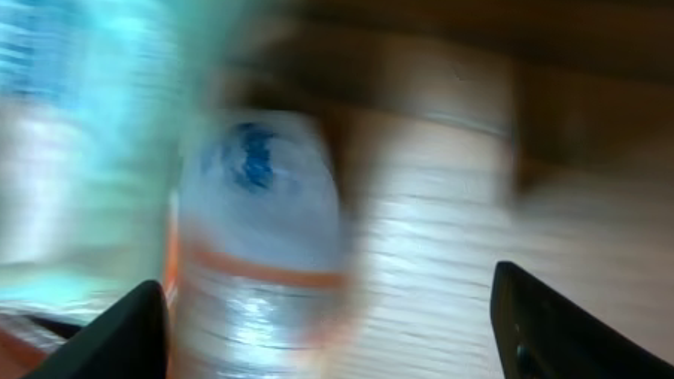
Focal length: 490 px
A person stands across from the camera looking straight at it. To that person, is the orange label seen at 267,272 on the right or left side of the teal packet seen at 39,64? left
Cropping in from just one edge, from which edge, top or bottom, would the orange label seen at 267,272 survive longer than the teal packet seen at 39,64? top
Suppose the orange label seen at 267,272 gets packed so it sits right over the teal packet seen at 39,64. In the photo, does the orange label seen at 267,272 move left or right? left
